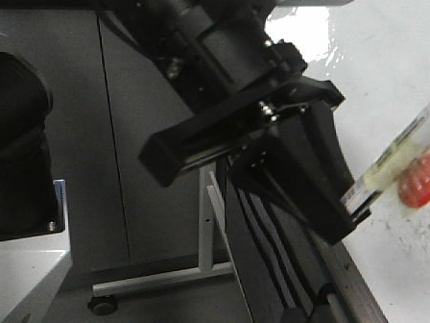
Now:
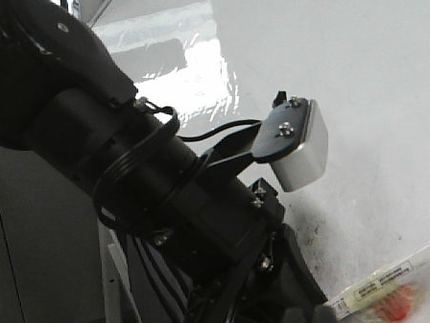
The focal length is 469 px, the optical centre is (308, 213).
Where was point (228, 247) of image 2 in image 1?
moved
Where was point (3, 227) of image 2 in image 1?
[117, 159]
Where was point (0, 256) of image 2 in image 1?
[113, 186]
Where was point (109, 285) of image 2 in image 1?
[205, 224]
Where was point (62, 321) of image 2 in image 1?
[161, 252]
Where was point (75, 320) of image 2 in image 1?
[172, 253]
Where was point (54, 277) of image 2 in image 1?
[157, 210]
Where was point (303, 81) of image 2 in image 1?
out of view
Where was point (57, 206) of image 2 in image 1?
hidden
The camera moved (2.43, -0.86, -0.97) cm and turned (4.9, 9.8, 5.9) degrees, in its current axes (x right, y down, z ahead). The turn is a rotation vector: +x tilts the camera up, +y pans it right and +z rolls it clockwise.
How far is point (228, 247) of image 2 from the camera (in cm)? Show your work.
In image 1: it moved, so can't triangulate
Depth ~ 25.3 cm
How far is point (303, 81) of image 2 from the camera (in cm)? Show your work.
In image 1: out of view, so can't triangulate
Depth ~ 42.7 cm
